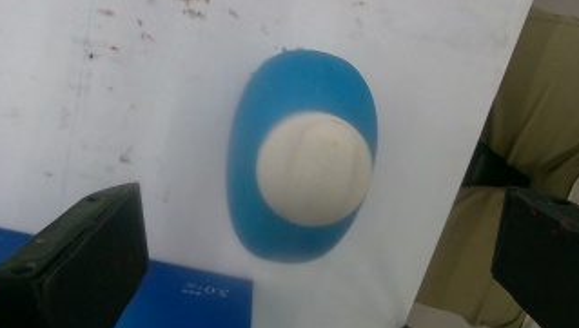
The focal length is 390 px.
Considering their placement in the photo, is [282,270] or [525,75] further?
[525,75]

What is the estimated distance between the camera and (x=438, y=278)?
0.47m

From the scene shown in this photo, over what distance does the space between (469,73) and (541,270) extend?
0.24 meters

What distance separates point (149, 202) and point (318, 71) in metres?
0.21

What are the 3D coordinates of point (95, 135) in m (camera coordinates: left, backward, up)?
(0.143, -0.284, 0.021)

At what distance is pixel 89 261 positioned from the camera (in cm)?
7.2

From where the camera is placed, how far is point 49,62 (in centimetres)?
27.1

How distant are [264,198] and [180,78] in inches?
7.74

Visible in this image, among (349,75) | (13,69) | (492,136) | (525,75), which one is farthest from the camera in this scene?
(492,136)

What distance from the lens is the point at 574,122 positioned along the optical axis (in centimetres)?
42.7

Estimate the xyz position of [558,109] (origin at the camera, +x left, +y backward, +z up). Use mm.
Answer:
(-286, -427, 58)

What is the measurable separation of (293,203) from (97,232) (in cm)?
5.0

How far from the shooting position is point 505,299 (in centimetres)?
46.6

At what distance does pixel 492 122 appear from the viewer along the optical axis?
0.47 m

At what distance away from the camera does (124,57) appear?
0.901 feet

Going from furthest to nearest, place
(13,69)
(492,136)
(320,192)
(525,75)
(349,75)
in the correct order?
(492,136) → (525,75) → (13,69) → (349,75) → (320,192)

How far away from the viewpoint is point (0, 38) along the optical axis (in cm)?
26.6

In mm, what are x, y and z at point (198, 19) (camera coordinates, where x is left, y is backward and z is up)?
(63, -273, 101)

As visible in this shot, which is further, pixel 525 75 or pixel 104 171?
pixel 525 75

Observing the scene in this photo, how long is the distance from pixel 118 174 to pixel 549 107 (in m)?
0.43

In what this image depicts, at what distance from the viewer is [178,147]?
0.29 m

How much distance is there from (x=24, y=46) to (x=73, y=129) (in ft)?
0.21

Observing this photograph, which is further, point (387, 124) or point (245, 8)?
point (387, 124)
